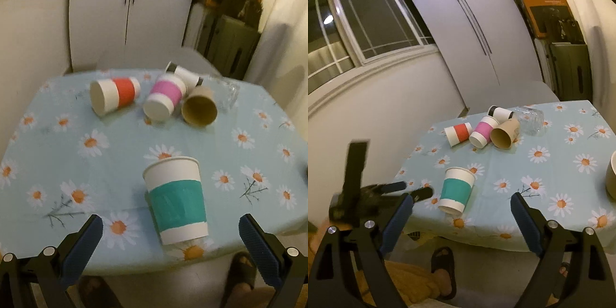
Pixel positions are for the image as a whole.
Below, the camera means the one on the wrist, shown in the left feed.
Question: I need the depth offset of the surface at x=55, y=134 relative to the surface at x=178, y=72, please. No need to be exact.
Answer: -7 cm

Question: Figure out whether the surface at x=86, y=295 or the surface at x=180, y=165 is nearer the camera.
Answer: the surface at x=180, y=165

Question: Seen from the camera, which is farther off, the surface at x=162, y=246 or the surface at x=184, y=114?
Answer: the surface at x=184, y=114

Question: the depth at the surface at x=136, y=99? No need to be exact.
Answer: 36 cm

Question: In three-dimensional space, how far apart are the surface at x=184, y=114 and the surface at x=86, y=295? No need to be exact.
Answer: 61 cm

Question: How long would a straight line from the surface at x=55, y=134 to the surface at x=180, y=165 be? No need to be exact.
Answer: 25 cm

